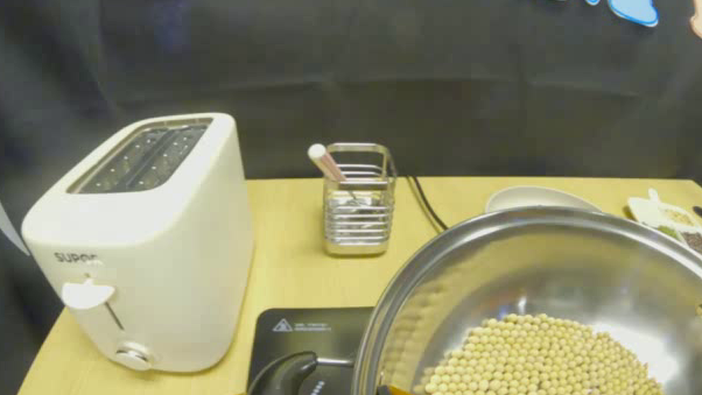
Q1. Which is at a greater distance from the camera, the spot at pixel (513, 322) or the white toaster seen at (147, 242)? Answer in a sentence.
A1. The spot at pixel (513, 322) is further.

Q2. Camera distance of the spot at pixel (381, 218)? A rough figure will do. Answer in a sentence.
A2. I'd say 435 millimeters.

Q3. i need the depth for the steel pot seen at (601, 274)
A rough figure will do. Tell me briefly.
A3. Looks like 235 millimeters.

Q4. What's the distance from my viewpoint to the black induction cooktop seen at (304, 326)? A rough figure will do. Tell me briefly.
A4. Roughly 262 millimeters.

Q5. I want the one farther from the camera, the spot at pixel (434, 293) or the spot at pixel (437, 87). Answer in a sentence.
A5. The spot at pixel (437, 87) sits farther back.

Q6. Quick one: depth of the spot at pixel (521, 277)? A rough figure will do. Tell me briefly.
A6. 237 millimeters.

Q7. Straight-line distance, the spot at pixel (560, 311) to the spot at pixel (437, 87)? A rough figure will do. Tell me briefly.
A7. Roughly 426 millimeters.

